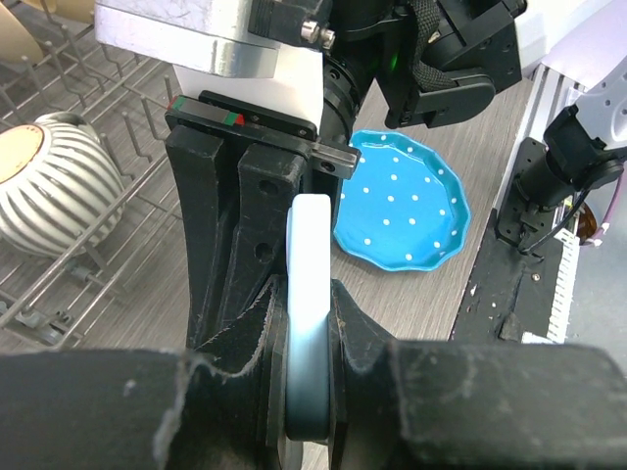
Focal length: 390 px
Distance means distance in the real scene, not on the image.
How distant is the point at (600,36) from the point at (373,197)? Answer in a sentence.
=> distance from the point at (373,197) to the point at (600,36) is roughly 50.9 centimetres
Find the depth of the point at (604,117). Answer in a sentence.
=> From the lens, the point at (604,117) is about 37.8 centimetres away.
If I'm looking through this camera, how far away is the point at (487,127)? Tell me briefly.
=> The point at (487,127) sits 57.8 centimetres from the camera.
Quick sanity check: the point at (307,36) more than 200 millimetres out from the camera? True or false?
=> False
